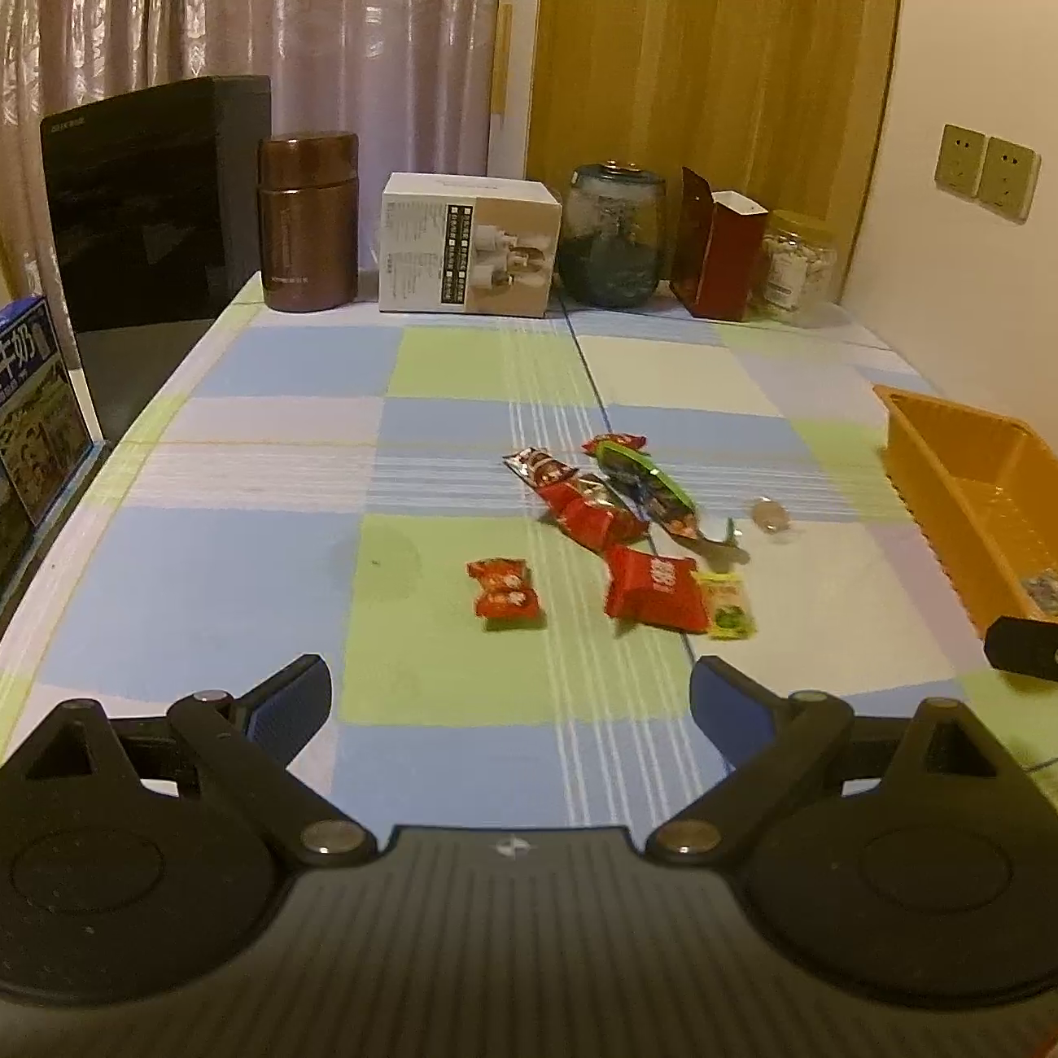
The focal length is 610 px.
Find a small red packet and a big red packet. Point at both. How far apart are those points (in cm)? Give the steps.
Small red packet: pixel (504, 592), depth: about 30.5 cm
Big red packet: pixel (653, 589), depth: about 30.4 cm
Gap across the image: about 7.6 cm
Depth gap = 30.5 - 30.4 = 0.1 cm
Straight-line distance = sqrt(gap across the image^2 + depth gap^2) = sqrt(7.6^2 + 0.1^2) = 7.6 cm
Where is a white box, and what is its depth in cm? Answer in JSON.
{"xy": [465, 242], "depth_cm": 57.0}
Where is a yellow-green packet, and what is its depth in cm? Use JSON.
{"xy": [723, 603], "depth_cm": 31.2}
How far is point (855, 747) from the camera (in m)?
0.079
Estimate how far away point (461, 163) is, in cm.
133.5
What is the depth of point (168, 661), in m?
0.265
